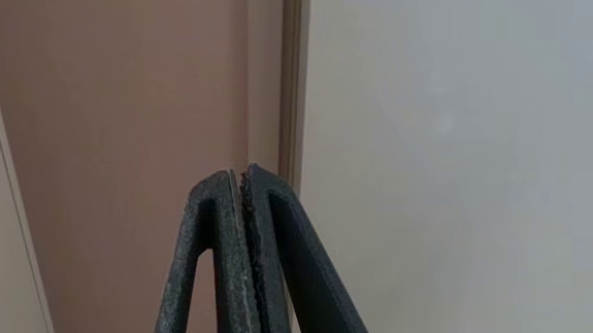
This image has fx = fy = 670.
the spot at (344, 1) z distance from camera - 603 millimetres
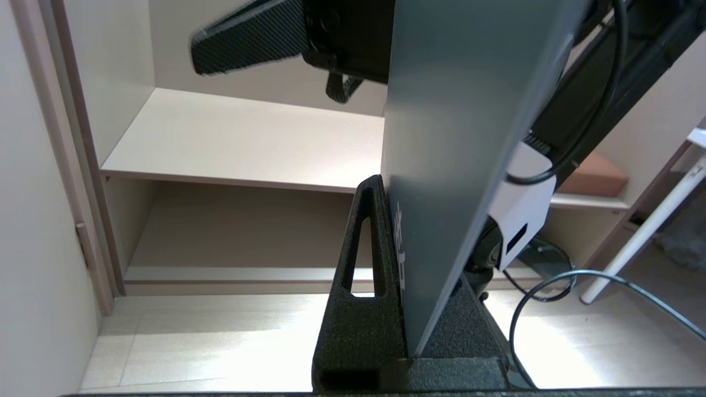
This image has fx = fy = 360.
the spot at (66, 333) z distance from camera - 680 millimetres
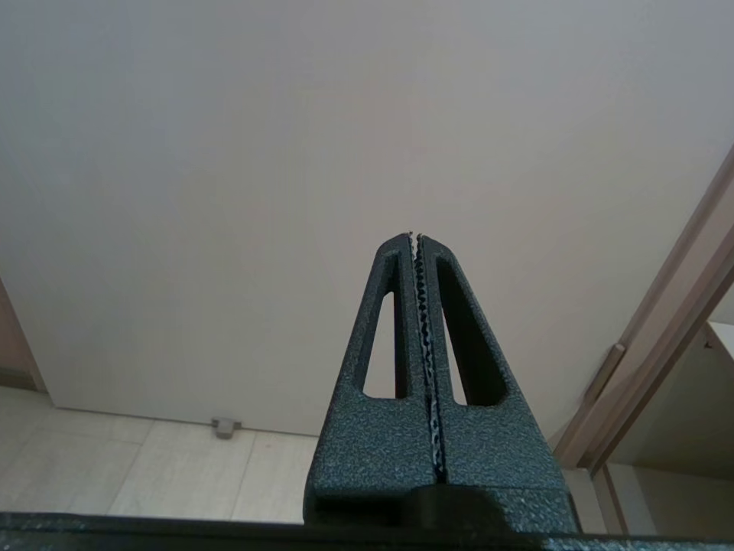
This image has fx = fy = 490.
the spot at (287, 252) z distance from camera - 649 millimetres
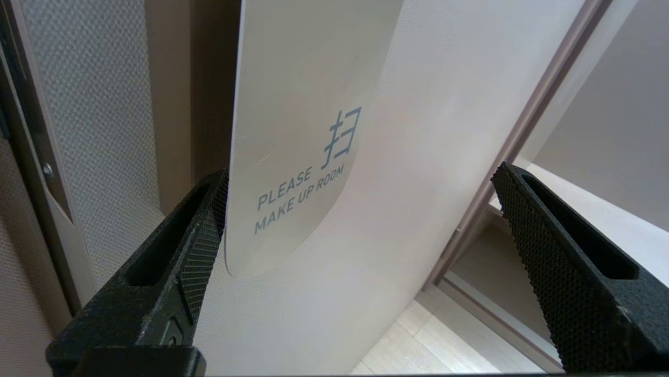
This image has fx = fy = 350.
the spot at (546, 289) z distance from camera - 92 millimetres
